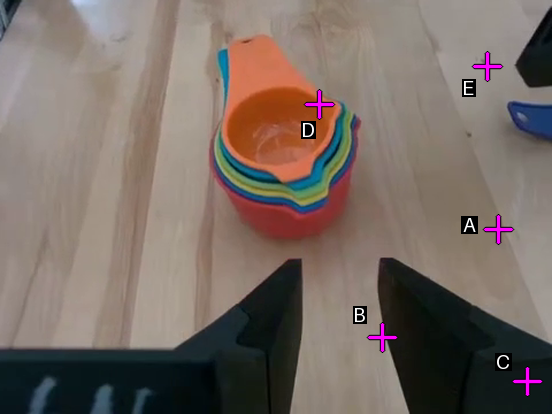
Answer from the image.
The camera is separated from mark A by 8.7 in.
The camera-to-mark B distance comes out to 7.9 in.
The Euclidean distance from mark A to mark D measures 5.4 in.
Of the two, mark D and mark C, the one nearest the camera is mark C.
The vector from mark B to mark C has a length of 6.7 in.
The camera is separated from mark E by 11.5 in.
